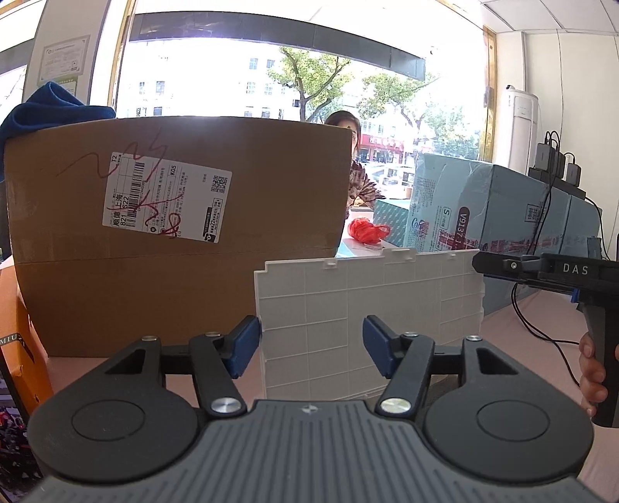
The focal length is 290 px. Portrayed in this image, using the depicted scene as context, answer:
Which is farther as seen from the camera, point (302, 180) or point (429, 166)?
point (429, 166)

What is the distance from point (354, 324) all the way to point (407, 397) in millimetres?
120

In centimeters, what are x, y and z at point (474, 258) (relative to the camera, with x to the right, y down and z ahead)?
(13.7, 0.5, 21.5)

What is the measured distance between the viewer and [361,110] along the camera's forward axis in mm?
3622

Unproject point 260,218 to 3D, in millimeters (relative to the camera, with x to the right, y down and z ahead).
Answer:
(-53, -37, 305)

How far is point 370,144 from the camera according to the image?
12.149ft

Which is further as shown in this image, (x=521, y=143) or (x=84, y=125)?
(x=521, y=143)

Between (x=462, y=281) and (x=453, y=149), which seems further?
(x=453, y=149)

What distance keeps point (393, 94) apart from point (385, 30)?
3.288ft

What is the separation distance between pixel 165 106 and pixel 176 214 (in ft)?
11.29

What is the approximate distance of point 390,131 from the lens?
3.80 metres

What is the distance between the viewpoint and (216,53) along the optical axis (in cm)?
275.4

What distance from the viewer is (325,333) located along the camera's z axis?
17.6 centimetres

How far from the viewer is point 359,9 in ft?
7.93

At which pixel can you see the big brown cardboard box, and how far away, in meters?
(174, 240), 0.277 meters

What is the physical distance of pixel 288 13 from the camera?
2.62 metres

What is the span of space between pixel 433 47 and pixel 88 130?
440.0 centimetres

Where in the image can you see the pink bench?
(541, 324)

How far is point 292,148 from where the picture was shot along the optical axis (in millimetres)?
295
